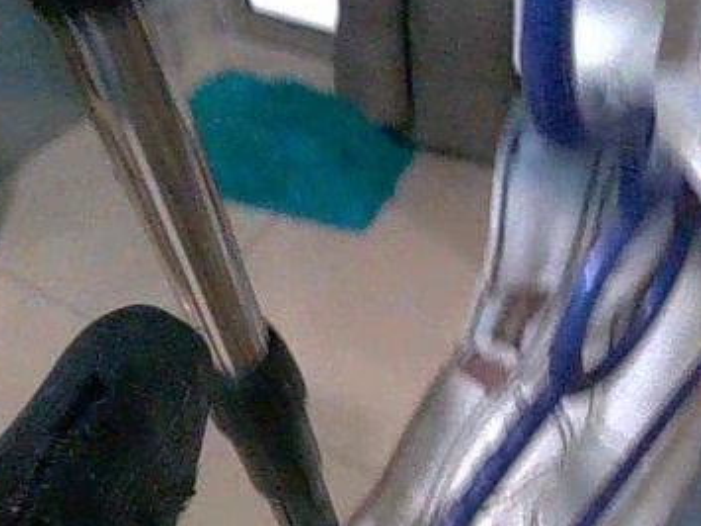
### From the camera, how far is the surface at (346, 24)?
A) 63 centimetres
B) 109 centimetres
B)

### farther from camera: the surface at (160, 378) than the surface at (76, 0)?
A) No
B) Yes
A)

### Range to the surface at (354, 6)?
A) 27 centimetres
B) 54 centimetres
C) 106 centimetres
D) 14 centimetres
C)

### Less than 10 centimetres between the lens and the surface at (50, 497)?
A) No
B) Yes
B)

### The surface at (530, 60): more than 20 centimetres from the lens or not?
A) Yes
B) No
B)

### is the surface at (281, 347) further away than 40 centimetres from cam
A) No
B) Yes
A)

